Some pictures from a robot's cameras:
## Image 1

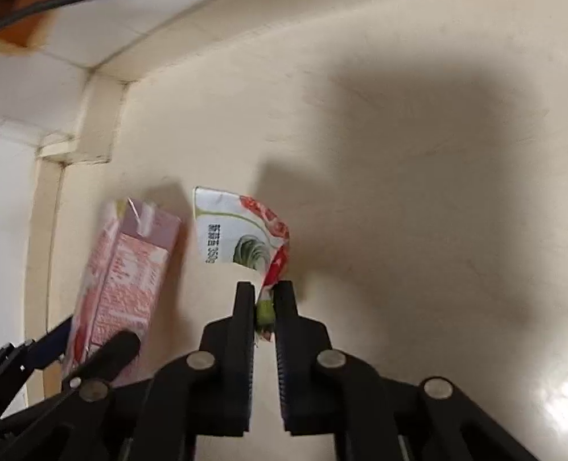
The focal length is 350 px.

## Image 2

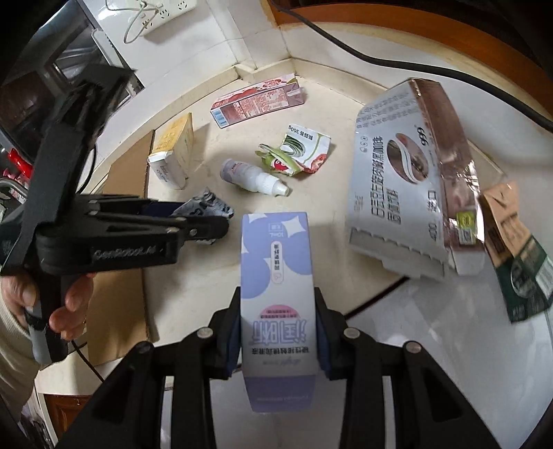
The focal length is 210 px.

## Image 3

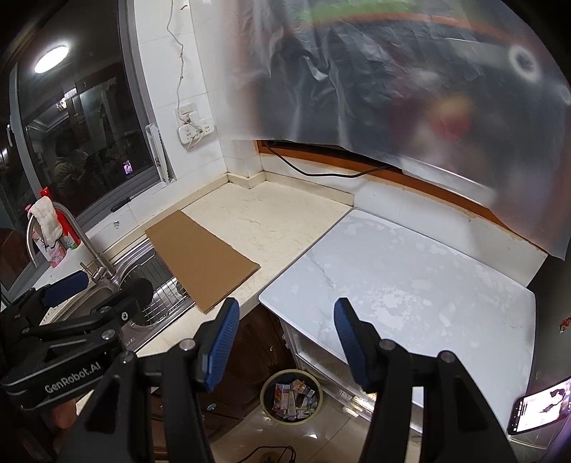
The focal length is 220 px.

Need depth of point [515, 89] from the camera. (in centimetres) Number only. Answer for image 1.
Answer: 10.6
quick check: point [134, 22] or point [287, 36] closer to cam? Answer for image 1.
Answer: point [287, 36]
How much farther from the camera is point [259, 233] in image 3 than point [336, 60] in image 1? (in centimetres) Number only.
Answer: 42.0
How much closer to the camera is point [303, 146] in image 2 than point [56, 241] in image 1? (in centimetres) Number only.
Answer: 19.7
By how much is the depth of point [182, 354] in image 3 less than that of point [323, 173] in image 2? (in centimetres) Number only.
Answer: 11.6
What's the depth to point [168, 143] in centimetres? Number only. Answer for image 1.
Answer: 23.9
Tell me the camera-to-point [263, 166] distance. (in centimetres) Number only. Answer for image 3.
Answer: 80.2
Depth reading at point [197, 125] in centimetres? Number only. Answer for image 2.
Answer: 32.9
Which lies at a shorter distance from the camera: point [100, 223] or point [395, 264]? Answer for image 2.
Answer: point [100, 223]
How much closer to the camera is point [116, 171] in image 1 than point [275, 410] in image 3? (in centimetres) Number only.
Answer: 39.1
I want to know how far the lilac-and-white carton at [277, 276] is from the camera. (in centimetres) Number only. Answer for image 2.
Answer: 9.7
